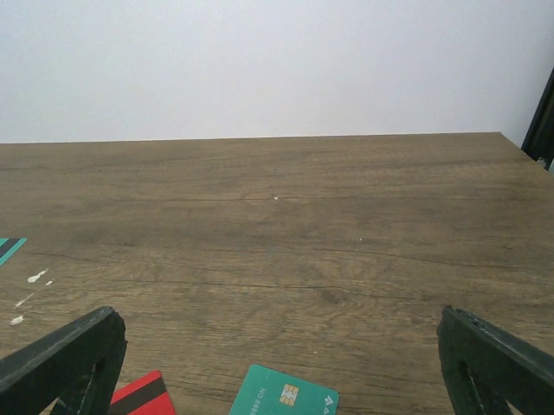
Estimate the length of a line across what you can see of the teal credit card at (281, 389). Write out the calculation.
Real size ≈ 5.3 cm
Edges: (240, 389), (331, 389)
Size in pixels = 331 - 240 = 91 px
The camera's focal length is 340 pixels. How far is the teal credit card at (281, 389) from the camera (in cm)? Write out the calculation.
Depth = focal length * real size / size in pixels = 340 * 5.3 / 91 = 19.8 cm
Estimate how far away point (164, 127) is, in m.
0.510
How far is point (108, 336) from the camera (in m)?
0.088
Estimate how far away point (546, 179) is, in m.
0.368
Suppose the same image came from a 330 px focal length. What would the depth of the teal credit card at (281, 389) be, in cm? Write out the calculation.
Depth = focal length * real size / size in pixels = 330 * 5.3 / 91 = 19.2 cm
